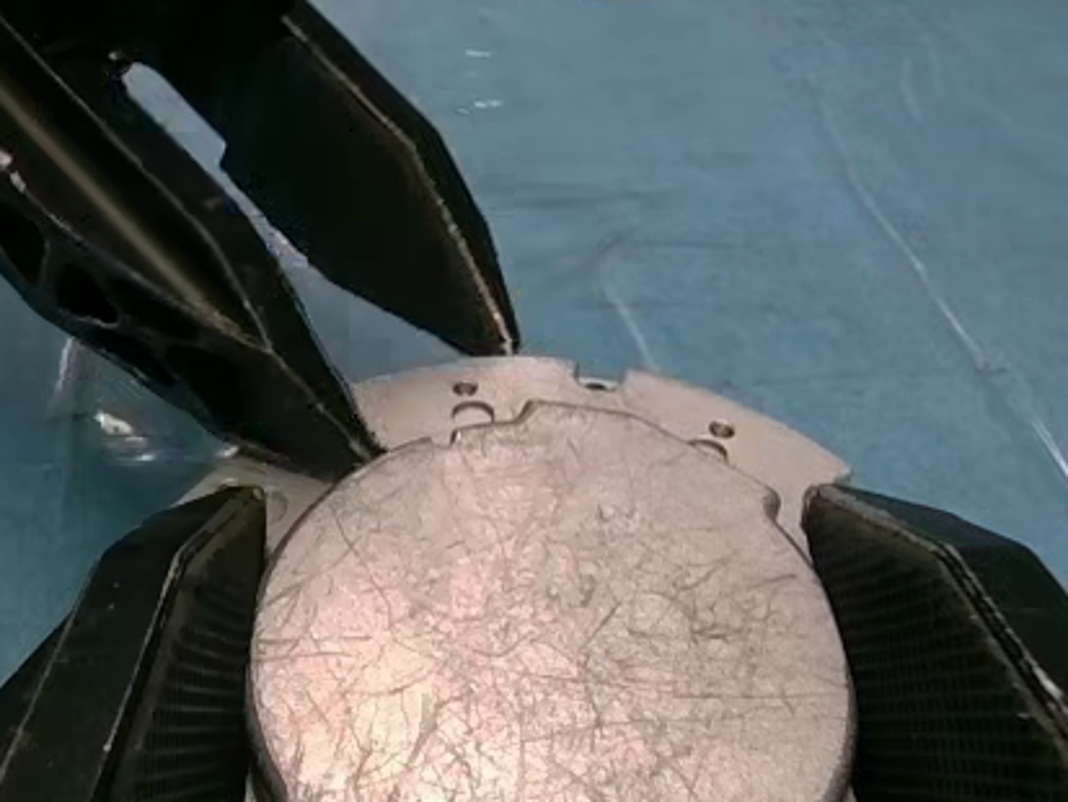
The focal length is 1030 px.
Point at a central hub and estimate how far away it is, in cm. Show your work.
Location: (554, 694)
Opposite edges: (255, 719), (846, 679)
Apparent size = sqrt((846 - 255)^2 + (719 - 679)^2) = 592 px
True size: about 4.7 cm
Depth = focal length * true size / apparent size = 1030 * 4.7 / 592 = 8.2 cm
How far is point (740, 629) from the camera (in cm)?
8.5
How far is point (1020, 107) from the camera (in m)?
0.298
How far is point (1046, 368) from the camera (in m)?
0.211
